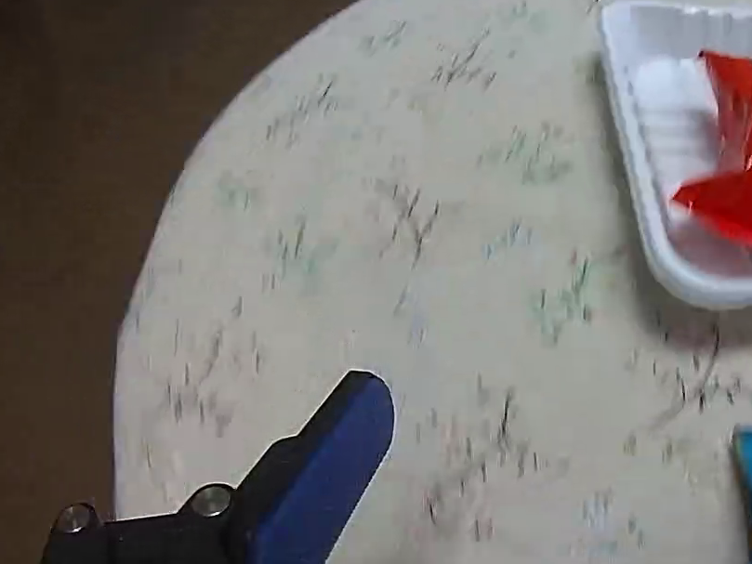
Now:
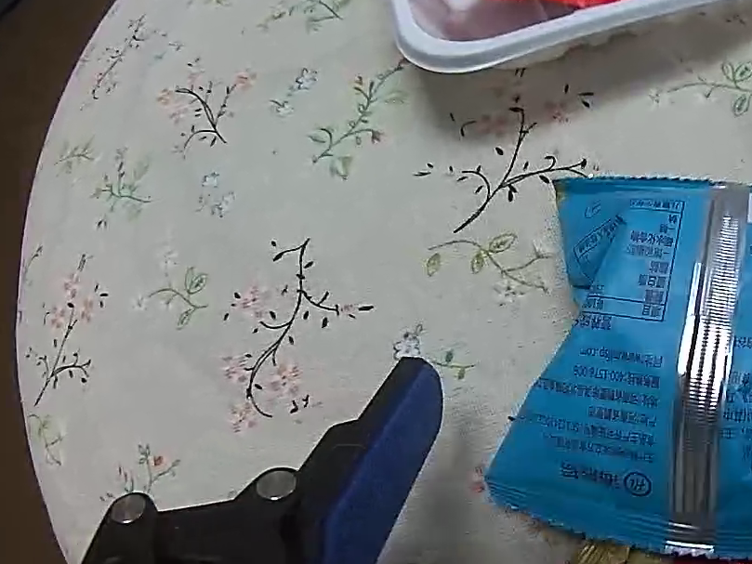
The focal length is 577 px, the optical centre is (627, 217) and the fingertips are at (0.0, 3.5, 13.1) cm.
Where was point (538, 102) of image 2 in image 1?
[731, 328]
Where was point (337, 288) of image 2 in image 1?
[537, 441]
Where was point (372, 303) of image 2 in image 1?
[569, 462]
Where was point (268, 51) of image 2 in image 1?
[480, 186]
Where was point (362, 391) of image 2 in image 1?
[549, 535]
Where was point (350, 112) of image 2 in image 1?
[564, 282]
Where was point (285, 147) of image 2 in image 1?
[496, 294]
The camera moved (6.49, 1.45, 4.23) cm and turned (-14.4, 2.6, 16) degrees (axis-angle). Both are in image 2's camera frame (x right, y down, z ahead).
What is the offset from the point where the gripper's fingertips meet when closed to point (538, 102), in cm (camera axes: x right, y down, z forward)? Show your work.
Match in image 1: (731, 328)
Lens distortion: small
With the camera's turn undone = (731, 328) rotated by (14.4, -2.6, -16) degrees = (709, 154)
Shift in x = 709 - 538 = 171 px
Pixels from centre = 709 - 627 = 82 px
Depth = (focal length * move right - pixels from centre * move ahead) / shift = (577 * 6.49 - 82 * 4.23) / 171 = (3744.73 - 346.86) / 171 = 3397.87 / 171 = 19.9 cm
Right of the camera = (x - centre x) * depth / focal length = (538 - 627) * 19.9 / 577 = -3.1 cm
Down from the camera = (y - centre y) * depth / focal length = (102 - 217) * 19.9 / 577 = -4.0 cm
From the fingertips = (right, down, depth) - fingertips = (-3.1, -4.0, 19.9) - (0.0, 3.5, 13.1) = (-3.1, -7.5, 6.8) cm
Between the fingers? no
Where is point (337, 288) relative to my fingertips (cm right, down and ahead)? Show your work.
Match in image 1: (537, 441)
Lens distortion: too large to triangulate
Estimated depth ~ 15.9 cm
Right of the camera ~ -8.8 cm
Down from the camera ~ 2.2 cm
From the fingertips = (right, down, depth) - fingertips = (-8.8, 2.2, 15.9) - (0.0, 3.5, 13.1) = (-8.8, -1.3, 2.8) cm
Between the fingers? no
